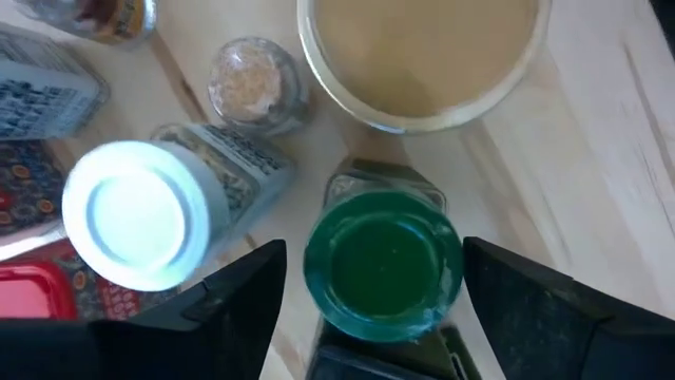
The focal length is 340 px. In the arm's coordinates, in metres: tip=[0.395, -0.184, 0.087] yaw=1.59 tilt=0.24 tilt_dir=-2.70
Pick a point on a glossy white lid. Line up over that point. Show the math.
Glossy white lid: at (134, 214)
Where the gripper would land: (371, 252)
Gap right in the picture ≈ -0.066 m
Gap up in the picture ≈ 0.014 m
Picture right, in the arm's axes = (cos(yaw), sin(yaw)) = (cos(1.59), sin(1.59)) = (-0.019, 1.000)
Picture up, in the arm's axes = (-sin(yaw), cos(yaw)) = (-1.000, -0.019)
Move = gap right × picture right + gap up × picture up = -0.066 × (-0.019, 1.000) + 0.014 × (-1.000, -0.019) = (-0.013, -0.066) m
Goal = tip + move = (0.395, -0.184) + (-0.013, -0.066) = (0.382, -0.250) m
Length of the move = √((-0.013)² + (-0.066)²) = 0.067 m
Lined up already (within 0.02 m)? 0.067 ≥ 0.02, so no
